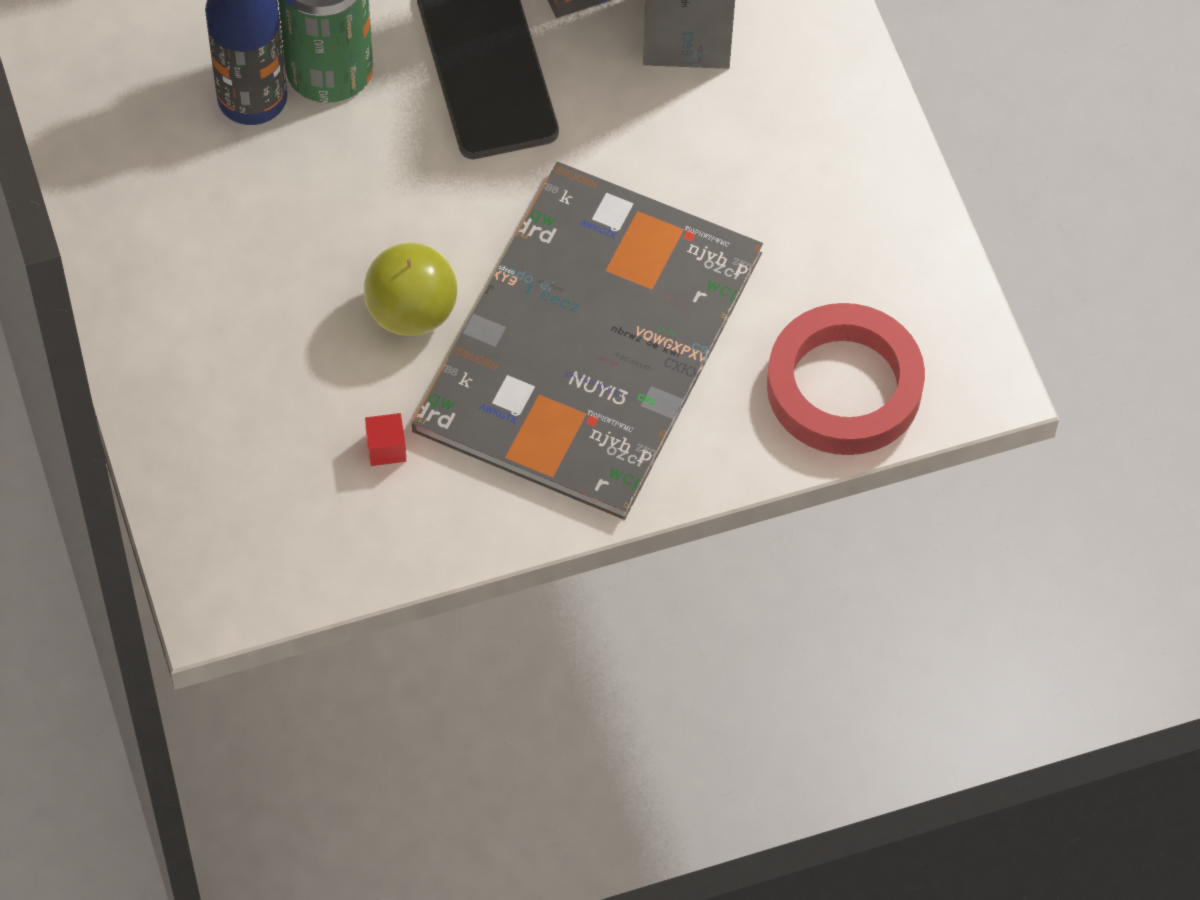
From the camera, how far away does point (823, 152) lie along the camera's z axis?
2.718 metres

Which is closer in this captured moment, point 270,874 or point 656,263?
point 656,263

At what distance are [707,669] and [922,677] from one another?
188mm

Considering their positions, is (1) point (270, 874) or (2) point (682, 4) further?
(1) point (270, 874)

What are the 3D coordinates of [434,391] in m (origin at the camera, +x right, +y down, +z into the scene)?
(-0.118, -0.042, 2.600)

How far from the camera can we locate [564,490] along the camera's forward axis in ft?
8.452

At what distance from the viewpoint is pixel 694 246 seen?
104.77 inches

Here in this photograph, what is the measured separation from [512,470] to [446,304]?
0.422 feet

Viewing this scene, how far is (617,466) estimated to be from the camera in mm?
2574

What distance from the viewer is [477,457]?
259.0 cm

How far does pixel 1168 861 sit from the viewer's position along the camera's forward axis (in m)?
2.535

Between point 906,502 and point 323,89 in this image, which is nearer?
point 323,89

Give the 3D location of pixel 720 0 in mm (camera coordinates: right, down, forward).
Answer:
(88, -329, 2675)

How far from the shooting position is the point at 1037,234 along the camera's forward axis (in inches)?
134.22

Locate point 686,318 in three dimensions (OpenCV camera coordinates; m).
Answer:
(0.062, -0.095, 2.632)

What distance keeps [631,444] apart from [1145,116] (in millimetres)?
1068

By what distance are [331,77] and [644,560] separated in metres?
0.701

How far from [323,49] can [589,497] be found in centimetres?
39.1

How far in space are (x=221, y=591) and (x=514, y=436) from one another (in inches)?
9.21

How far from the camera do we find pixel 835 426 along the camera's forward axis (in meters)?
2.580

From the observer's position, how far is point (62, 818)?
3115 millimetres
